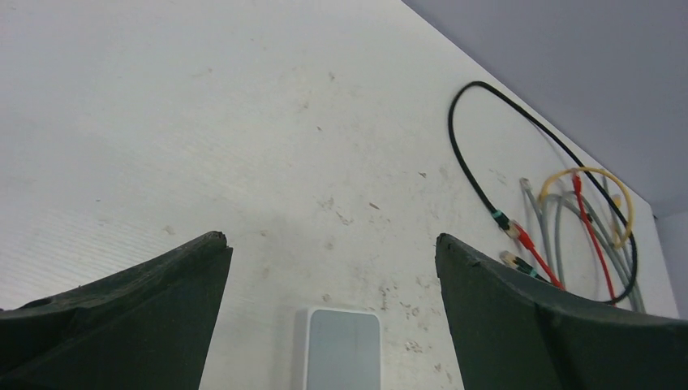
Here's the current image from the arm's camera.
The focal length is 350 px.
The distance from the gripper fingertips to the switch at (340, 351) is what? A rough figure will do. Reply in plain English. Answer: Straight-line range from the fingertips to the switch at (340, 351): 16 cm.
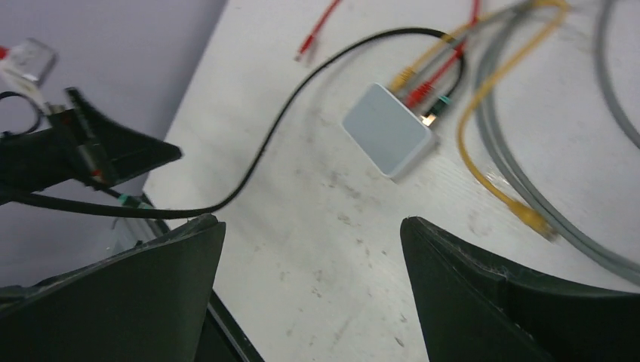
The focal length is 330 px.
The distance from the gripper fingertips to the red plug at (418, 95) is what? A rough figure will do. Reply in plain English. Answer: Straight-line range from the fingertips to the red plug at (418, 95): 26 cm.
